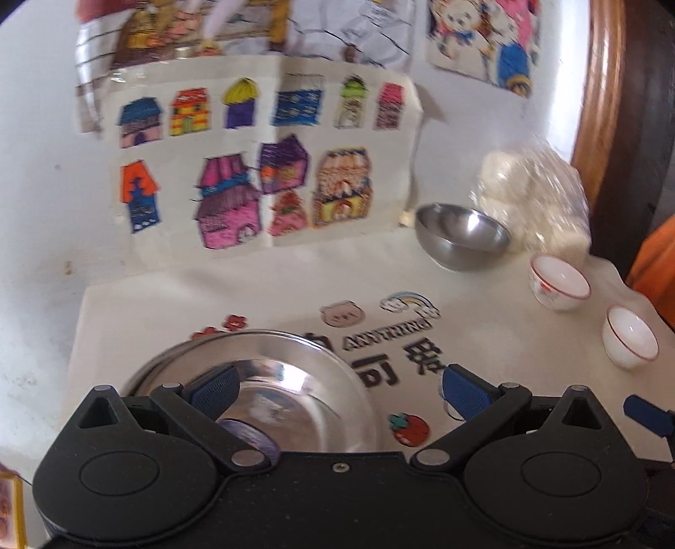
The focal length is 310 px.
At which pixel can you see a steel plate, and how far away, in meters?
[295, 392], 0.208 meters

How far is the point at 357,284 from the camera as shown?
335 mm

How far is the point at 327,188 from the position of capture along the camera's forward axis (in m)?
0.374

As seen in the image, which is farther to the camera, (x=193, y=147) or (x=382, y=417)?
(x=193, y=147)

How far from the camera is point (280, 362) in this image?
0.216 m

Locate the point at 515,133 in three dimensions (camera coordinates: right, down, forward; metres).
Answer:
(0.308, -0.278, 0.445)

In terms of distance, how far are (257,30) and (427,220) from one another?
0.987 ft

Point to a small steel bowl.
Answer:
(462, 236)

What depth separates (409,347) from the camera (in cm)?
27.0

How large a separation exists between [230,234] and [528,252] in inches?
16.86

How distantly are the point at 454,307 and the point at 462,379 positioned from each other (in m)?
0.214

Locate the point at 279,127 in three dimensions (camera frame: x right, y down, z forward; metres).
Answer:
(-0.066, -0.176, 0.303)

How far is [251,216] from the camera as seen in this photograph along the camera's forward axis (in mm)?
354

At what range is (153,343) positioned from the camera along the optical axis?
24.8 cm

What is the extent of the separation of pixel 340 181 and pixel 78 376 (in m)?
0.361

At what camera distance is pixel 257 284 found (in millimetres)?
325

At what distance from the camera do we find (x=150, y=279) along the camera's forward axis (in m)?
0.315

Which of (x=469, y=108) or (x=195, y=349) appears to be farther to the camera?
(x=469, y=108)

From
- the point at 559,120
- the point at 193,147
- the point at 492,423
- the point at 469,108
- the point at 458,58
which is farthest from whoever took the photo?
the point at 559,120
